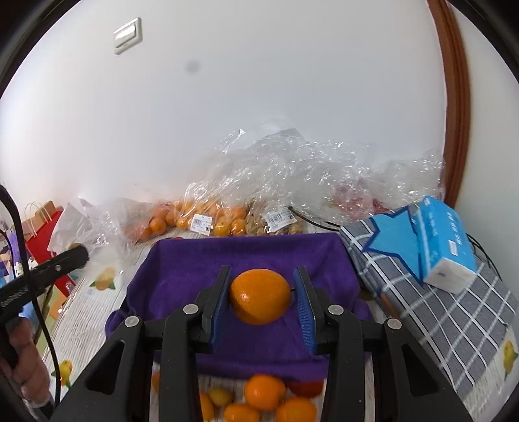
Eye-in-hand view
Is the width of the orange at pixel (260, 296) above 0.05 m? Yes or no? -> No
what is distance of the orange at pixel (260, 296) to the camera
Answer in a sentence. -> It's roughly 0.094 m from the lens.
